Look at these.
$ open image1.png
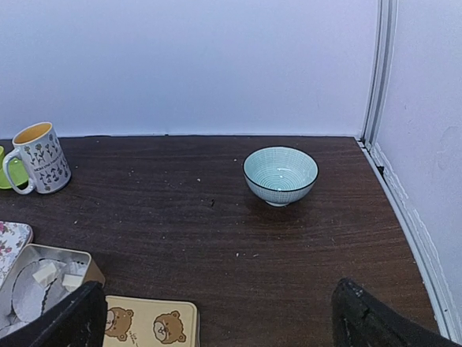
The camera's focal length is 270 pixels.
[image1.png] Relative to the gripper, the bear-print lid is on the left.
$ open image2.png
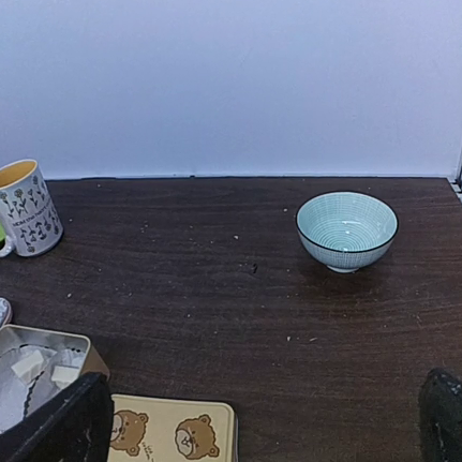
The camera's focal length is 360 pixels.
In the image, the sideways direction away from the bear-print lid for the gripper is right.
